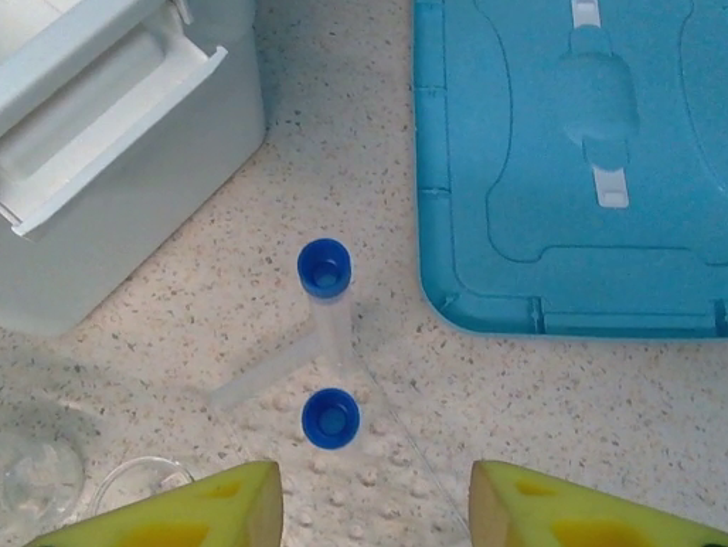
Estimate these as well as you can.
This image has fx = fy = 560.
From the viewpoint of this photo, the spot at pixel <504, 220> is 33.6 centimeters away.
In the depth comparison of the spot at pixel <140, 491> and the spot at pixel <612, 33>, the closer one is the spot at pixel <140, 491>.
Weighing the spot at pixel <706, 21> against the spot at pixel <109, 292> for camera distance, the nearer is the spot at pixel <109, 292>.
Measured from the camera, the spot at pixel <12, 519> is 27.7 centimeters away.
Judging by eye, the spot at pixel <155, 434> is 29.8 centimeters from the camera.
